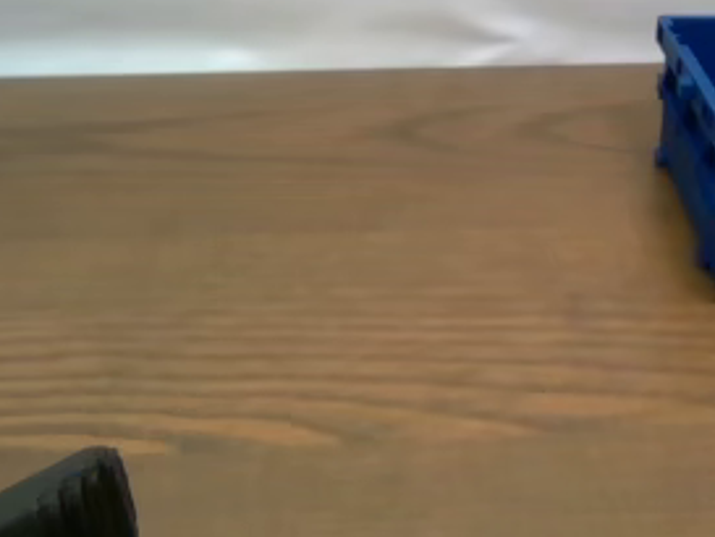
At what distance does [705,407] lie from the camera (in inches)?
12.61

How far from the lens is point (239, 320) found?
397 mm

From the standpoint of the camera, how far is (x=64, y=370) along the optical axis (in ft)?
1.256

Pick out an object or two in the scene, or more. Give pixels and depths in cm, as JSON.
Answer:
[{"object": "tray", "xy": [687, 116], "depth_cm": 38.8}]

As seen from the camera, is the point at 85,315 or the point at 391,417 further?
the point at 85,315

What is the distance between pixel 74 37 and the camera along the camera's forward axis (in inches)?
24.16

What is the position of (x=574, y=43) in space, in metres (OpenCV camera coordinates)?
(0.150, -0.156, 0.564)

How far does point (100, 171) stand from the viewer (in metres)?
0.520

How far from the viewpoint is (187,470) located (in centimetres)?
33.2

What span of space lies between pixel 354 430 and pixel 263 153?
23.0cm

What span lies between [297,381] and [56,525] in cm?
26.5

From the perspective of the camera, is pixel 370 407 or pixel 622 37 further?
pixel 622 37

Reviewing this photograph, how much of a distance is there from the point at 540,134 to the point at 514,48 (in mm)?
97

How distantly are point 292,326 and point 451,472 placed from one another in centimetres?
10.9

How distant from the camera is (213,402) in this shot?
1.173 feet

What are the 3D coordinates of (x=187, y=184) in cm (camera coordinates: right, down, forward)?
(-9.1, -4.8, 49.7)

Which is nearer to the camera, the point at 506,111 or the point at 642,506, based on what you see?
the point at 642,506

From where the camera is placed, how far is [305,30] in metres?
0.586
